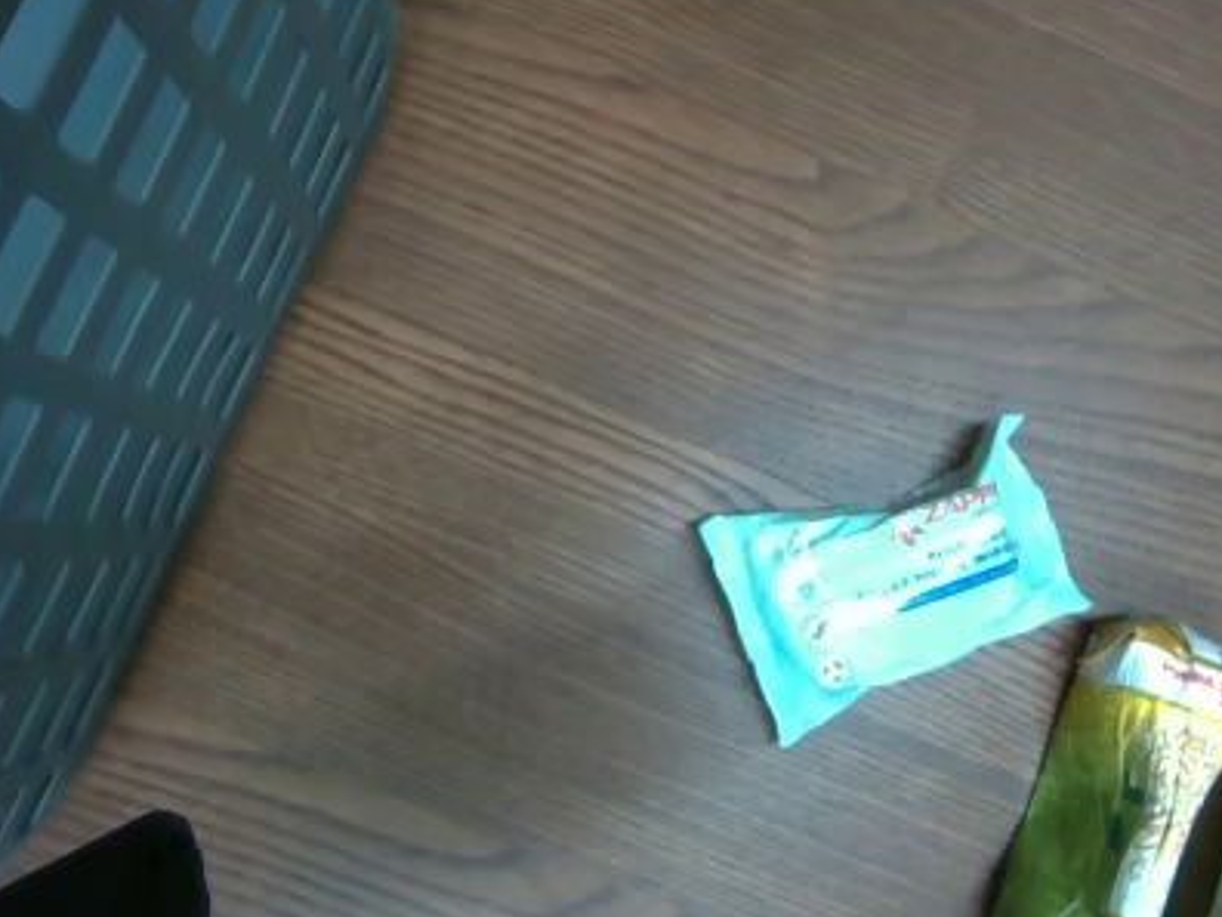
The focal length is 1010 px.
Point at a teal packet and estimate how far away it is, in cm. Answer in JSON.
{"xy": [871, 594], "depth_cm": 34.9}
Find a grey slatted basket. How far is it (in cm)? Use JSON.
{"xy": [47, 143], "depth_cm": 17.8}
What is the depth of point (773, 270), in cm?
38.4
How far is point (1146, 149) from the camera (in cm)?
40.2
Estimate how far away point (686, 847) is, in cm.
36.9
